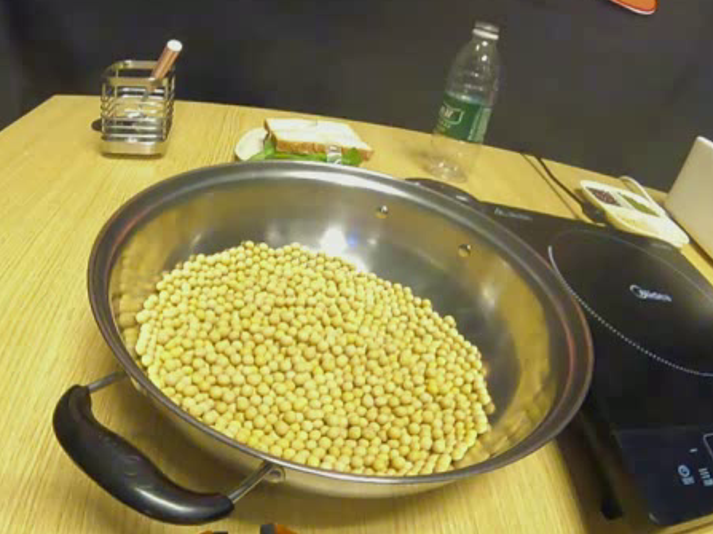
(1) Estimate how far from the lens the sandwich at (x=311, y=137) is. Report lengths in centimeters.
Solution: 52.6
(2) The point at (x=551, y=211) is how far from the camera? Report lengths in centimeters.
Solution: 62.6
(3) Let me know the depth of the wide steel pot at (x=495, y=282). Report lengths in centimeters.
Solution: 33.5
